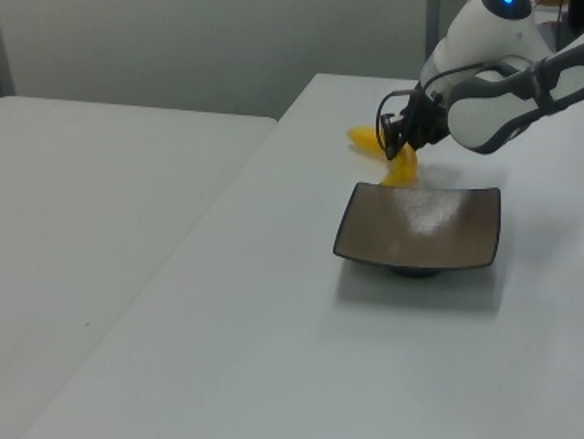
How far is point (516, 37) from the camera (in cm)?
127.0
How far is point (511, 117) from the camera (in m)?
1.225
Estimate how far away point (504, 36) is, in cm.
127.1
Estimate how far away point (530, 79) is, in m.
1.182
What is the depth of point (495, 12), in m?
1.258
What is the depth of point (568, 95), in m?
1.160
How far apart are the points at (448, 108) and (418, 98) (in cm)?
16.3
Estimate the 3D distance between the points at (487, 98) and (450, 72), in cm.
13.9
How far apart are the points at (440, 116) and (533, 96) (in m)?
0.259
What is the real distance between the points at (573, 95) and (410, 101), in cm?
34.4
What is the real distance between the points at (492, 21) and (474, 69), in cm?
8.3
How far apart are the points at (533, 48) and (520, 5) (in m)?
0.058
